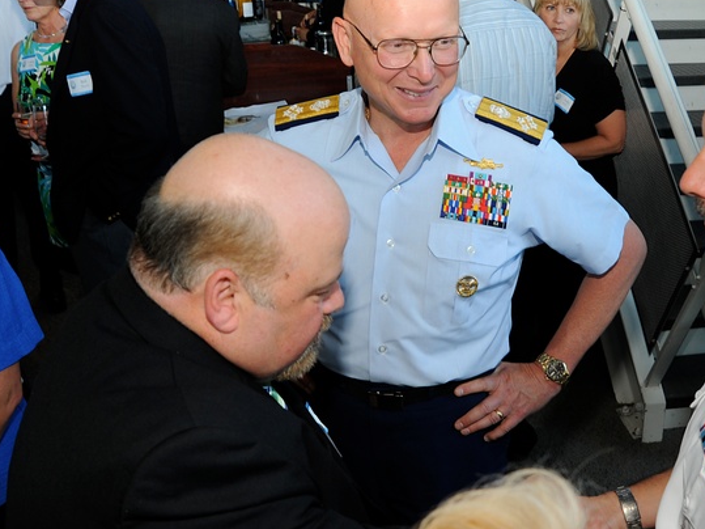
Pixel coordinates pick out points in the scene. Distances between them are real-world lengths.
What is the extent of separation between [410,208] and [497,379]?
1.59ft

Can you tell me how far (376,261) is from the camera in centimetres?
176

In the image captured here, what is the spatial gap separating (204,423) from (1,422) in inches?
45.5

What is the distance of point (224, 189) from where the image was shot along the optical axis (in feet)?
3.51

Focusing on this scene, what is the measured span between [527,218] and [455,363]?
0.39 m

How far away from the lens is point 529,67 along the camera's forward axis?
2624 millimetres

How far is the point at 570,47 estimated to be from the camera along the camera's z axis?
3.32 meters

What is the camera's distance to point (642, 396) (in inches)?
119

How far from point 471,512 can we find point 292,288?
1.72 feet

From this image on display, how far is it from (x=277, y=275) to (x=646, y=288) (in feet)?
7.80

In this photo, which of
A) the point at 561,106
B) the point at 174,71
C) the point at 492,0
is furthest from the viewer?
the point at 174,71

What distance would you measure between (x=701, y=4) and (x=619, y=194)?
5.70ft

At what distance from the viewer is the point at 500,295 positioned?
71.2 inches

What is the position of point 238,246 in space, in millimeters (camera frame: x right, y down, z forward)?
(-152, -23, 1062)

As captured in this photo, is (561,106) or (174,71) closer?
(561,106)

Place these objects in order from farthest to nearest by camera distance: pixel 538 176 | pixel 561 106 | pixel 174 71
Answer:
1. pixel 174 71
2. pixel 561 106
3. pixel 538 176

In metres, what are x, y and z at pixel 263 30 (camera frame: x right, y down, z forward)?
(-0.62, -1.66, 5.60)

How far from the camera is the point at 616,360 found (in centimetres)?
329

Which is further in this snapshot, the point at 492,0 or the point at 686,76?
the point at 686,76

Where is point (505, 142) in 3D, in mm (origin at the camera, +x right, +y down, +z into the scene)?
(353, -279, 1722)

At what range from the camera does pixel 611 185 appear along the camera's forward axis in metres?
3.34

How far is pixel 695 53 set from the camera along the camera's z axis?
4170 mm

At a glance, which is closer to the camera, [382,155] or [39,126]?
[382,155]
